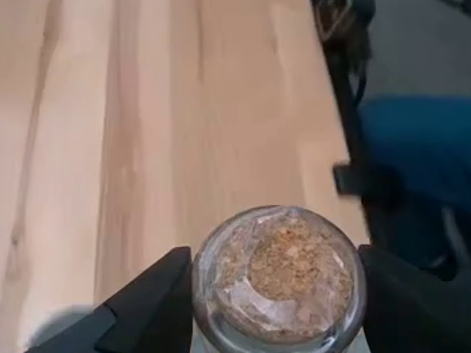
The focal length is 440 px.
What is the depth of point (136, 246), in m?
0.271
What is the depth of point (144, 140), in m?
0.309
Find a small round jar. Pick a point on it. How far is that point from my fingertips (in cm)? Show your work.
Where the fingertips would meet: at (268, 270), depth ≈ 11.0 cm
Small round jar: at (280, 277), depth ≈ 9.0 cm
Ahead = object depth - fingertip depth = 9.0 - 11.0 = -2.0 cm
Right of the fingertips ≈ 0.1 cm
Down from the fingertips ≈ -0.2 cm
Distance = √(ahead² + right² + down²) = √((-2.0)² + 0.1² + (-0.2)²) = 2.0 cm
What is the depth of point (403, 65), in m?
1.776
